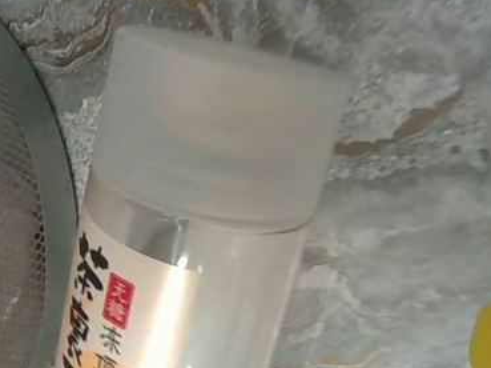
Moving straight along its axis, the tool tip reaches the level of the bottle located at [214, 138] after 0.03 metres.
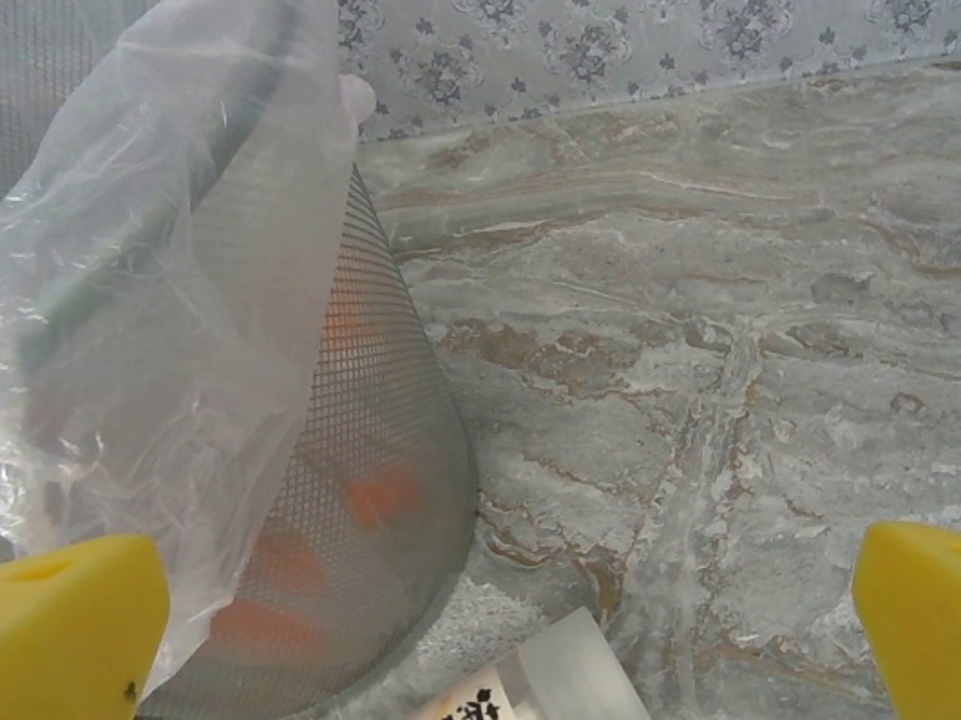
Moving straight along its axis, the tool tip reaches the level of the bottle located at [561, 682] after 0.11 metres.
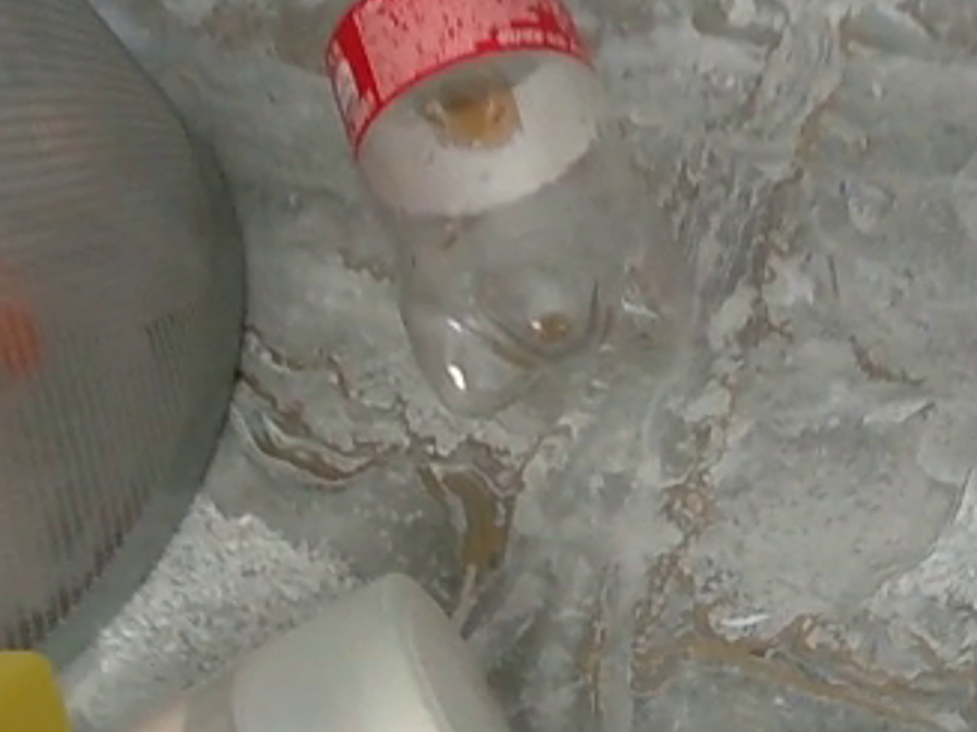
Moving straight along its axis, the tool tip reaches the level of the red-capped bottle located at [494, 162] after 0.18 metres.
